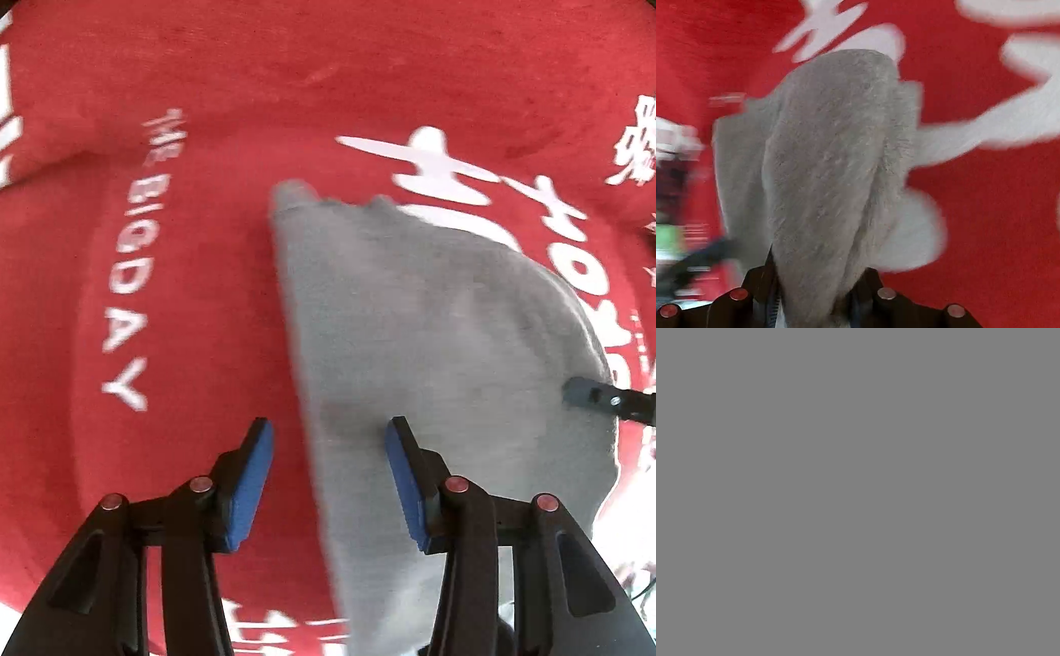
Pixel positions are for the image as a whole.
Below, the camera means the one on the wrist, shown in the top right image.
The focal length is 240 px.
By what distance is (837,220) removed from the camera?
91 millimetres

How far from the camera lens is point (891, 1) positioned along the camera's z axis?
0.165 m

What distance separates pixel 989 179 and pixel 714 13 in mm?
303

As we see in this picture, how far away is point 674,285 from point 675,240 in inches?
29.93

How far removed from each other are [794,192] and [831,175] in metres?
0.019

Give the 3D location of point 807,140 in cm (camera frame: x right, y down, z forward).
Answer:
(-2.2, -1.1, 10.4)

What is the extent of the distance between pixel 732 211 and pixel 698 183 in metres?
0.461

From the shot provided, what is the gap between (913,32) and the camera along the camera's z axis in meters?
0.150

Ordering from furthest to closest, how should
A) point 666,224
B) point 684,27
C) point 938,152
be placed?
1. point 666,224
2. point 684,27
3. point 938,152

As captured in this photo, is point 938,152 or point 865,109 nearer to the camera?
point 865,109

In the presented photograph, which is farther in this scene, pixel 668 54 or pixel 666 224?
pixel 666 224

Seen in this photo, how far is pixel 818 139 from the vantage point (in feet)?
0.336

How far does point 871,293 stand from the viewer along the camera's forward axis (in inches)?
3.18

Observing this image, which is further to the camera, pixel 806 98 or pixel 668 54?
pixel 668 54

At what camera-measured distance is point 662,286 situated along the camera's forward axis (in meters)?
0.114

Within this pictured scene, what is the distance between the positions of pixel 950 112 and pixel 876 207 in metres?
0.076

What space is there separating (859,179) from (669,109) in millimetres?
500

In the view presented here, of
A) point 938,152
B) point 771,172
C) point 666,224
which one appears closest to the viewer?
point 771,172

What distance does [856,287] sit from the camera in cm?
8.6

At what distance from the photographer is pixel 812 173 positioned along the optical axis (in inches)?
3.89

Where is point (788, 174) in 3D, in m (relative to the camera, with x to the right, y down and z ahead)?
(-0.031, 0.005, 0.103)

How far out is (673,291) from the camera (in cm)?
12.1

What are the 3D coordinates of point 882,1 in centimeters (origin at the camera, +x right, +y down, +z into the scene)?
(2.9, -14.2, 17.1)
